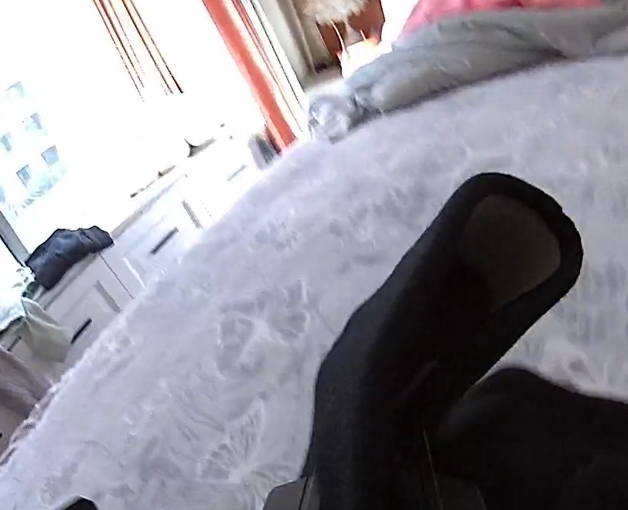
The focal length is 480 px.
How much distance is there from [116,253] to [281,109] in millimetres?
893

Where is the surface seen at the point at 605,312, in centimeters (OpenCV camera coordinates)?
(21.7, 3.8, 30.7)

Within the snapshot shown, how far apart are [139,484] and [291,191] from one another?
55.6 centimetres

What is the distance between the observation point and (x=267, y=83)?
1.892 meters

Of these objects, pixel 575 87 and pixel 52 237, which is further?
pixel 52 237

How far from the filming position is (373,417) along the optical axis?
3.34 inches

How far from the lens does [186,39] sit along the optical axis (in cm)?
212.3

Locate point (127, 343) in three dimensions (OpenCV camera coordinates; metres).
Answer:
(-0.264, 0.116, 0.624)

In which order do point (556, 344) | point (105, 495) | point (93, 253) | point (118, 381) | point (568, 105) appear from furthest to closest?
point (93, 253) > point (568, 105) > point (118, 381) > point (105, 495) > point (556, 344)

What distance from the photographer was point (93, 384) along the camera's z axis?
57.3 cm

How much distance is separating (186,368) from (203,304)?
12.3 cm

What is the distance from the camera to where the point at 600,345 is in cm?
28.6

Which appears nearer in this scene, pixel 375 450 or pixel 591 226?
pixel 375 450

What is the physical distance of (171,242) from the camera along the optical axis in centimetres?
173.8

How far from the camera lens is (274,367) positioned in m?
0.432

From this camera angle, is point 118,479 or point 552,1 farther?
point 552,1

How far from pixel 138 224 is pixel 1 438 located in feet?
2.843

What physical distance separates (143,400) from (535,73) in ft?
3.051

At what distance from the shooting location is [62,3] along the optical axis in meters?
1.947

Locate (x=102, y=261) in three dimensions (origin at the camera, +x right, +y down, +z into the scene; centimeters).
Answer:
(-72.0, 0.4, 151.0)

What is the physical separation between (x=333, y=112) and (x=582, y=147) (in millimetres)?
648

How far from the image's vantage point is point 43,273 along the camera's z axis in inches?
54.04

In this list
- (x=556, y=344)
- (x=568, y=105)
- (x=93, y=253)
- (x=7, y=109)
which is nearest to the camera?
(x=556, y=344)
